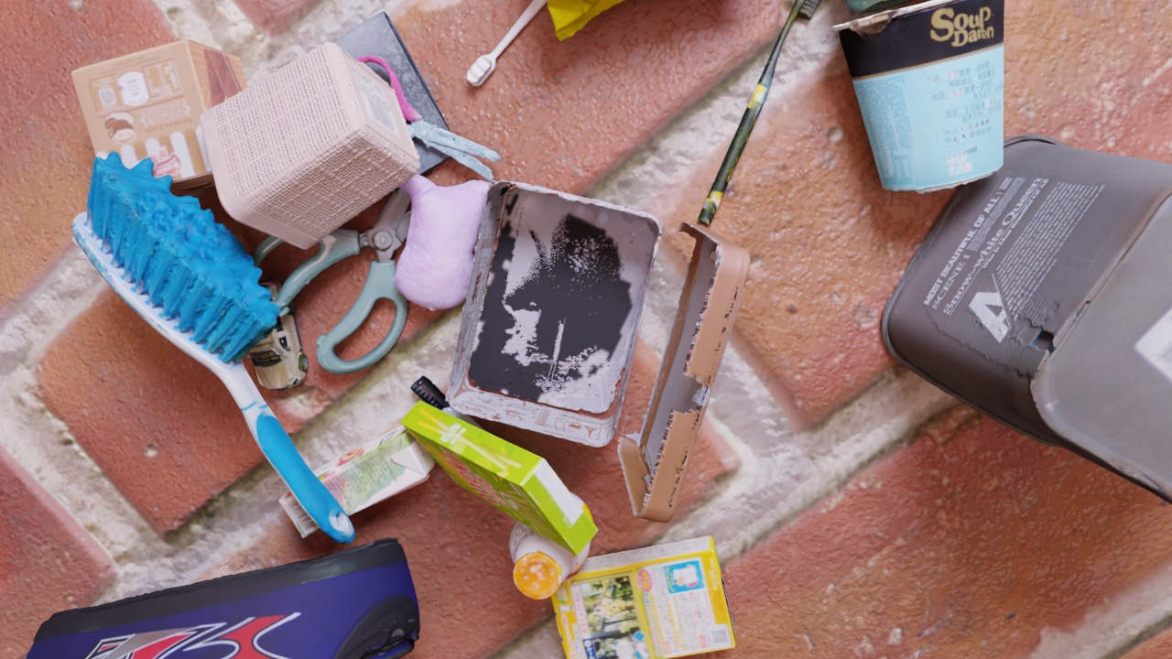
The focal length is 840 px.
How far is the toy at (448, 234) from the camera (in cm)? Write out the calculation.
Edges: (444, 186), (433, 311)
Real size parallel to the image plane ≈ 9.6 cm
Size in pixels = √((444 - 433)² + (311 - 186)²) = 125 px
Distance from the camera = focal length × real size / size in pixels = 840 × 9.6 / 125 = 64.5 cm
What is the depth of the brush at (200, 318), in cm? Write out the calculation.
Edges: (76, 216), (353, 538)
Real size parallel to the image plane ≈ 31.0 cm
Size in pixels = √((353 - 76)² + (538 - 216)²) = 425 px
Distance from the camera = focal length × real size / size in pixels = 840 × 31.0 / 425 = 61.3 cm
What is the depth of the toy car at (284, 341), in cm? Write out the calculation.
Edges: (261, 283), (292, 387)
Real size parallel to the image plane ≈ 8.8 cm
Size in pixels = √((292 - 261)² + (387 - 283)²) = 109 px
Distance from the camera = focal length × real size / size in pixels = 840 × 8.8 / 109 = 67.8 cm
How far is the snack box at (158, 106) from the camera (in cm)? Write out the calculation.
Edges: (72, 80), (246, 80)
Real size parallel to the image plane ≈ 13.2 cm
Size in pixels = 246 - 72 = 174 px
Distance from the camera = focal length × real size / size in pixels = 840 × 13.2 / 174 = 63.7 cm
